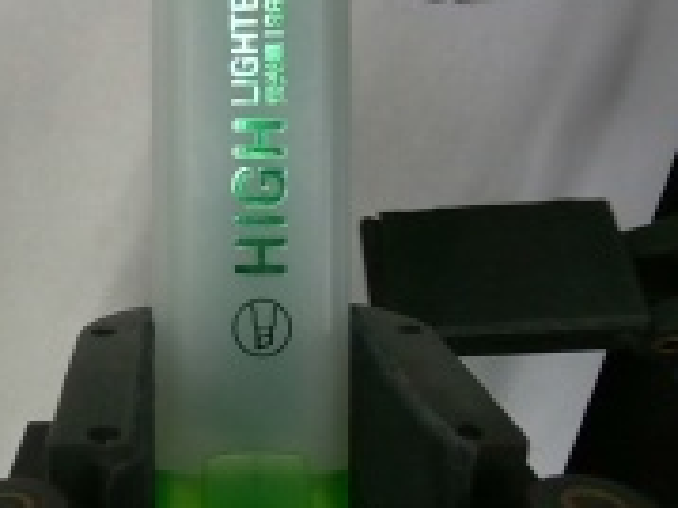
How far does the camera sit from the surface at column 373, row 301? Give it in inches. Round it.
5 in
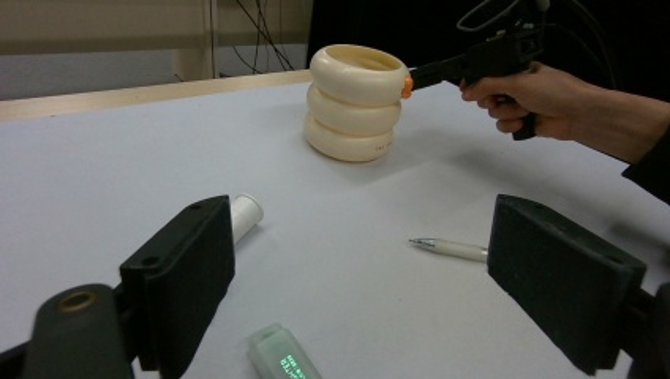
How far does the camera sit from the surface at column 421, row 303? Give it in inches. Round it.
9 in
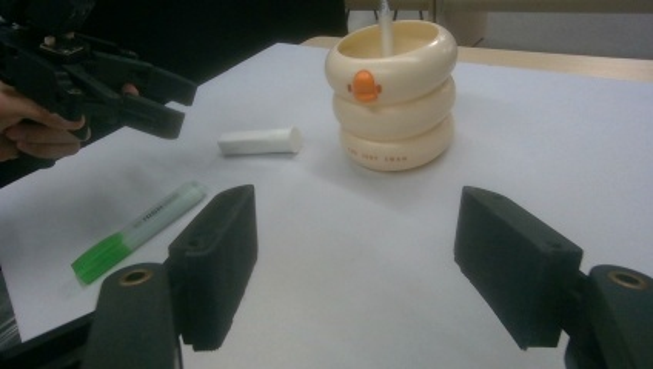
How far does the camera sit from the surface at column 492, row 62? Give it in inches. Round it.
18 in
